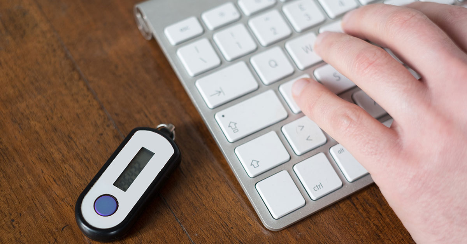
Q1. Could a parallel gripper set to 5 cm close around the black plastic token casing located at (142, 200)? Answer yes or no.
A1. Yes.

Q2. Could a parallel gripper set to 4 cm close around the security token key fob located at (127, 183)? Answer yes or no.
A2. Yes.

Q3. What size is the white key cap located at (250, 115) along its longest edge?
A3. 2.6 cm.

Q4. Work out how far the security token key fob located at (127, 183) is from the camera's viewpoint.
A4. 20.6 cm.

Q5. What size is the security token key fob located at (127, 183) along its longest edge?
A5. 5.2 cm.

